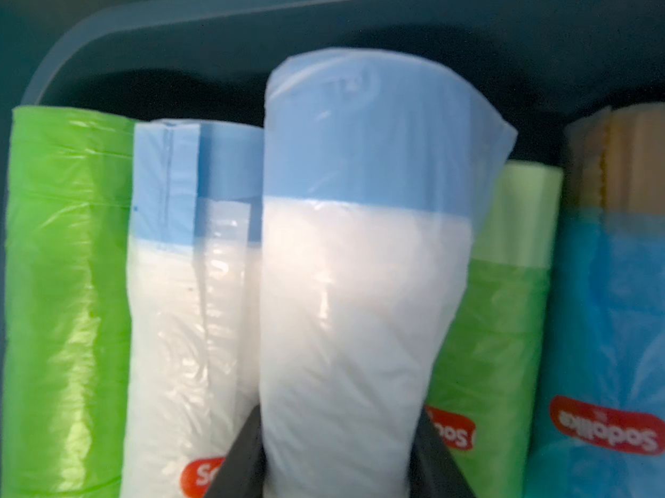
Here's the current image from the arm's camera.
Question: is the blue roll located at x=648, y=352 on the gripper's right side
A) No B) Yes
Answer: B) Yes

